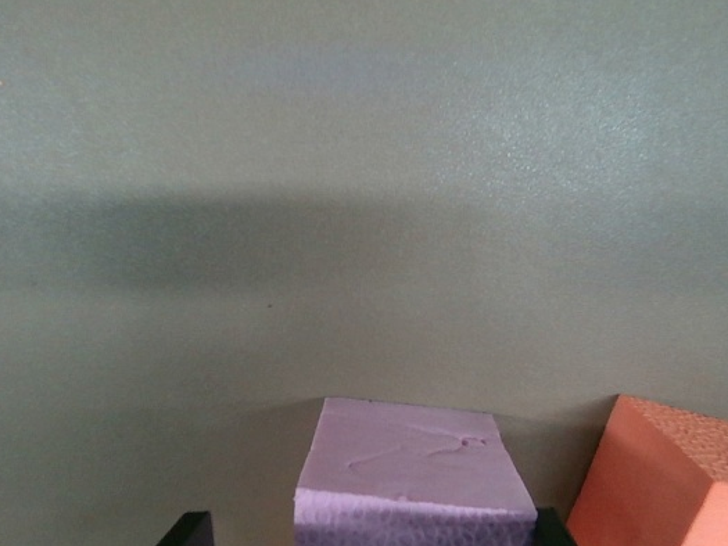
> Sweeping your eyes across this photo in one direction, from which side, left or right, should you start so that the purple block at (415, 509) is seen before the orange block at (699, 505)?
Left
> If a plan requires the orange block at (699, 505) to be right of the gripper in the camera view, is that requirement met?
Yes
